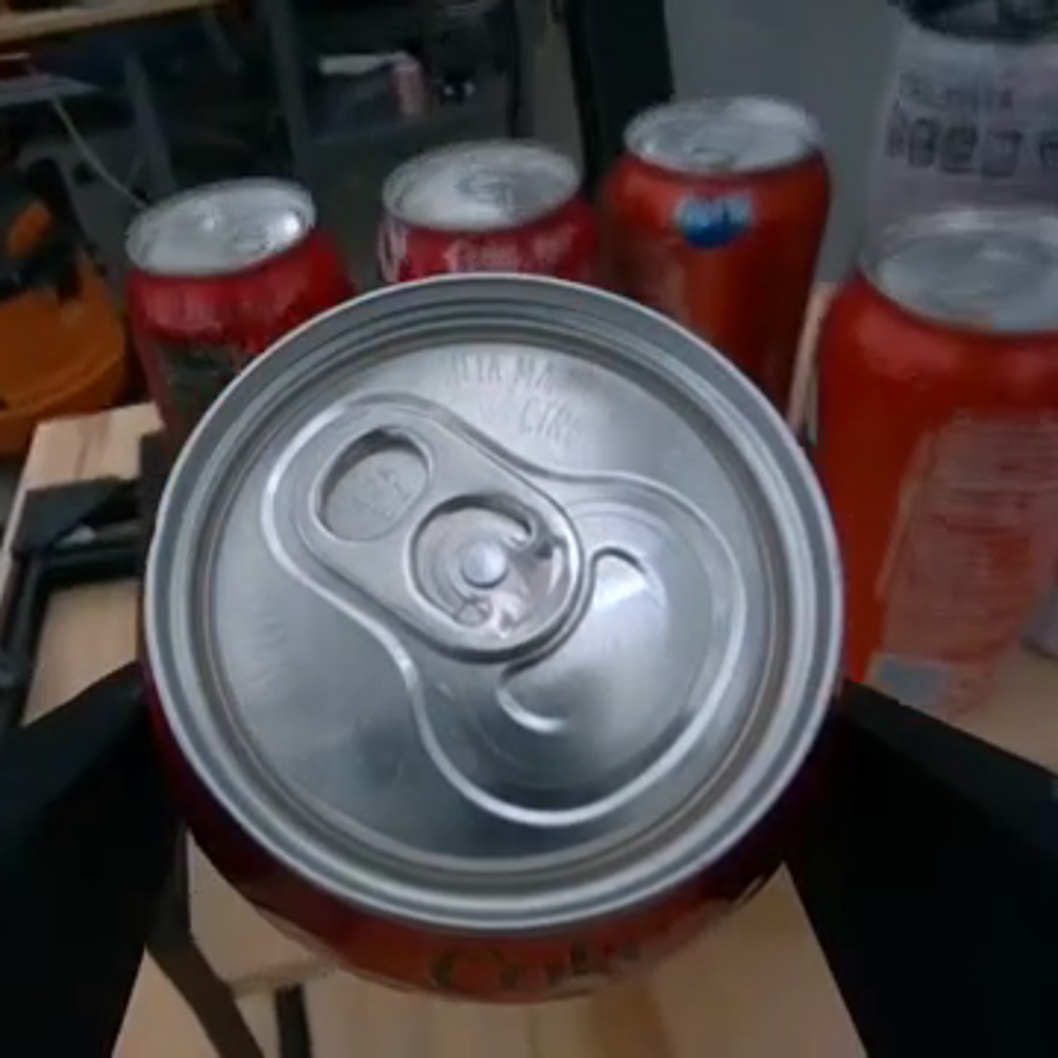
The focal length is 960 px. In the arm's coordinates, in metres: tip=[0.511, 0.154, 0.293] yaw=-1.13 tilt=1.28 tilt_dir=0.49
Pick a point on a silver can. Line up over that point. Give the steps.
Silver can: at (1012, 101)
Spot straight below the gripper: (476, 703)
Offset right in the picture ≈ 0.134 m
Offset up in the picture ≈ 0.152 m
Picture right, in the arm's axes = (cos(yaw), sin(yaw)) = (cos(-1.13), sin(-1.13)) = (0.427, -0.904)
Picture up, in the arm's axes = (-sin(yaw), cos(yaw)) = (0.904, 0.427)
Move = offset right × picture right + offset up × picture up = 0.134 × (0.427, -0.904) + 0.152 × (0.904, 0.427) = (0.195, -0.056) m
Target = tip + move = (0.511, 0.154) + (0.195, -0.056) = (0.706, 0.098) m
Length of the move = √(0.195² + (-0.056)²) = 0.203 m
Already lined up (within 0.02 m)? 0.203 ≥ 0.02, so no
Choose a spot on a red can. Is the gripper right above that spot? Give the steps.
Red can: at (483, 207)
Spot straight below the gripper: (476, 703)
Offset right in the picture ≈ 0.014 m
Offset up in the picture ≈ 0.180 m
Picture right, in the arm's axes = (cos(yaw), sin(yaw)) = (cos(-1.13), sin(-1.13)) = (0.427, -0.904)
Picture up, in the arm's axes = (-sin(yaw), cos(yaw)) = (0.904, 0.427)
Move = offset right × picture right + offset up × picture up = 0.014 × (0.427, -0.904) + 0.180 × (0.904, 0.427) = (0.169, 0.064) m
Target = tip + move = (0.511, 0.154) + (0.169, 0.064) = (0.680, 0.218) m
Length of the move = √(0.169² + 0.064²) = 0.181 m
Lined up (within 0.02 m)? 0.181 ≥ 0.02, so no
